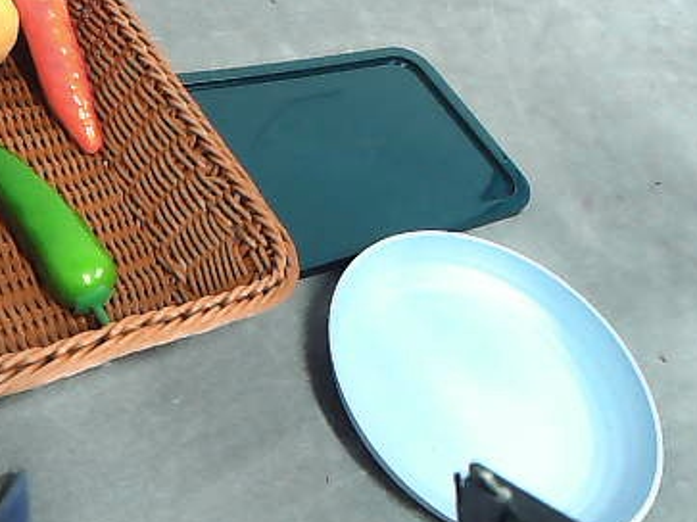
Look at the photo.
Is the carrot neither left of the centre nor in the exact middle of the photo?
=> no
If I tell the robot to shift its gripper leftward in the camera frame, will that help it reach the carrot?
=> yes
